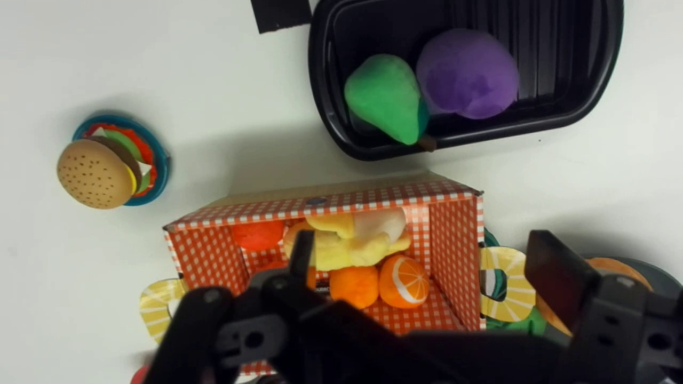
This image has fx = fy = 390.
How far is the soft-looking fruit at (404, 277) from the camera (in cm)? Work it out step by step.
True span ≈ 5.4 cm
Endpoints: (404, 256), (404, 308)
Span in pixels = 308 − 256 = 52 px
Depth = focal length × true span / span in pixels = 390 × 5.4 / 52 = 40.5 cm
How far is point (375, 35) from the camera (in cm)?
35.1
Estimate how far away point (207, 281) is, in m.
0.379
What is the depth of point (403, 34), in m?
0.351
